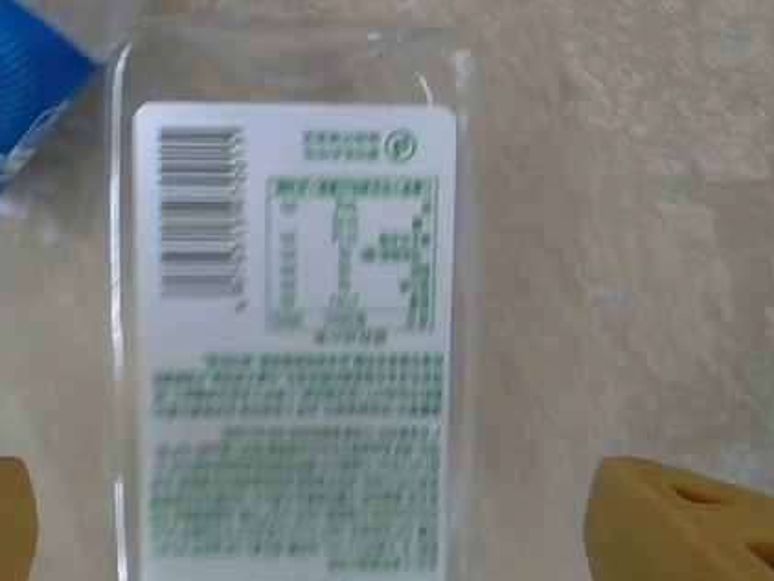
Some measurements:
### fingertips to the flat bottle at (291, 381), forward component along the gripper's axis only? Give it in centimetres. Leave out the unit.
2.8

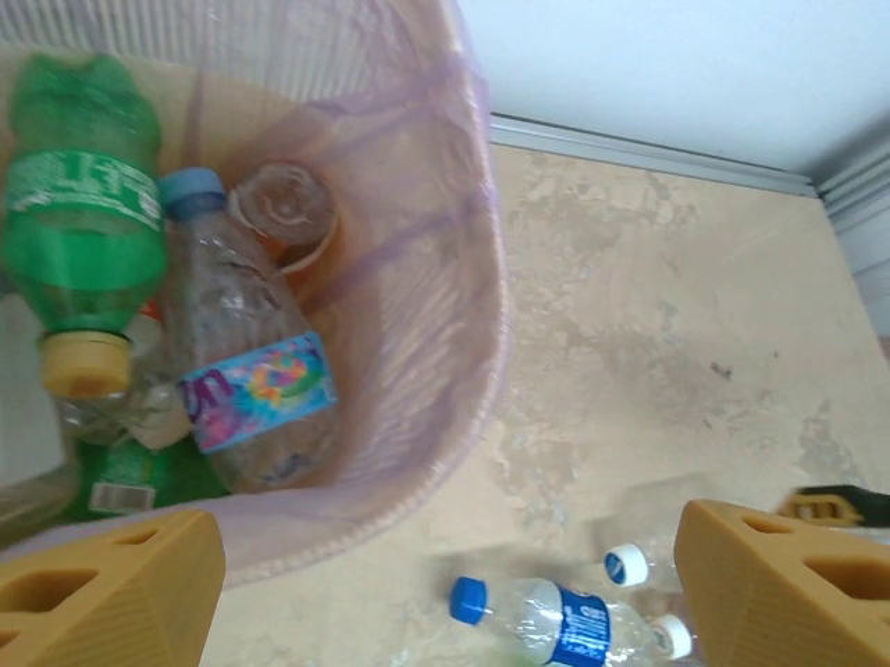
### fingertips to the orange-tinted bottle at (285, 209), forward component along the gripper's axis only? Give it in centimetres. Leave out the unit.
22.8

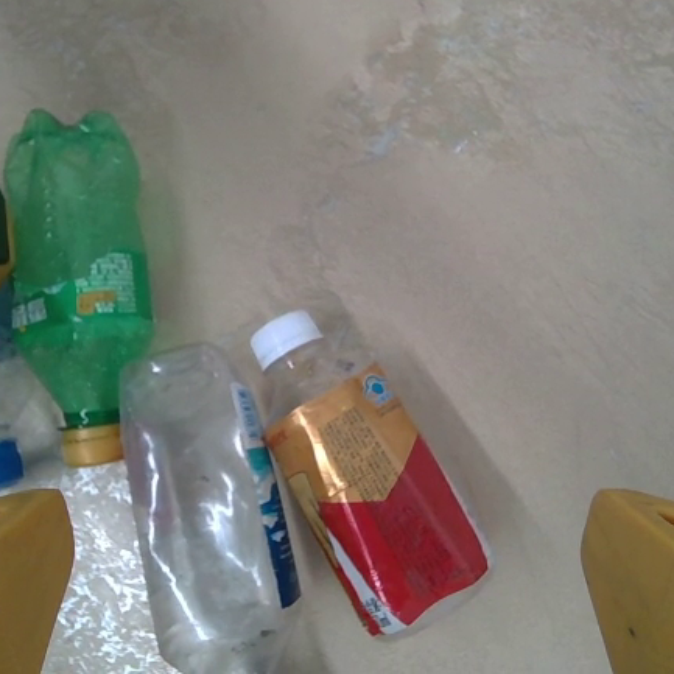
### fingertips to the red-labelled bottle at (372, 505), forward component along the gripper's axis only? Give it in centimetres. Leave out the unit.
10.1

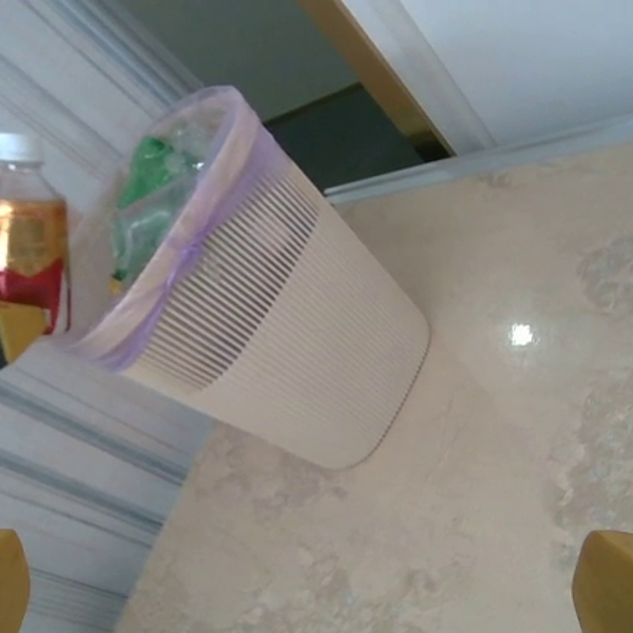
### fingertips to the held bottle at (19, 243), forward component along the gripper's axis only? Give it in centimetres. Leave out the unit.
29.1

